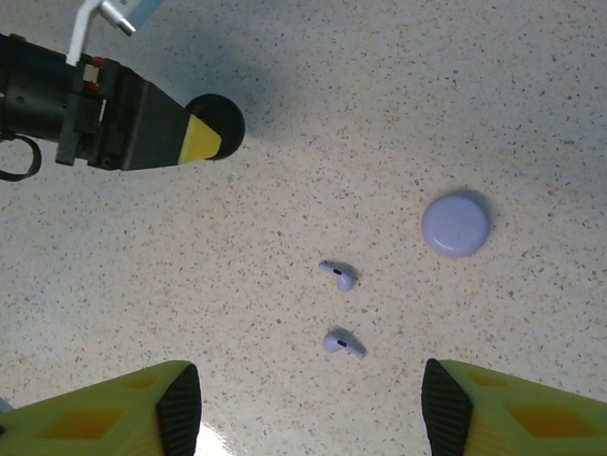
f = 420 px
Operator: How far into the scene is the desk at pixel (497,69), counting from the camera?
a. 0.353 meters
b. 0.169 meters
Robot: a. 0.353 meters
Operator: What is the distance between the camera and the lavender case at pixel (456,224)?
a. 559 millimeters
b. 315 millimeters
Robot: b. 315 millimeters
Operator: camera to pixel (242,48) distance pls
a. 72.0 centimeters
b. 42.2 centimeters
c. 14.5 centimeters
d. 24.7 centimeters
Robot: b. 42.2 centimeters
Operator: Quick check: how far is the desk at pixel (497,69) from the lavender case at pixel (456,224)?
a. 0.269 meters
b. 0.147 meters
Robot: b. 0.147 meters
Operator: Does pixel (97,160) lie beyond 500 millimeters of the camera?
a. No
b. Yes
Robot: a. No
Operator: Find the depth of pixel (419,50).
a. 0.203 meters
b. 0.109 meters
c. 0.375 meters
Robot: c. 0.375 meters
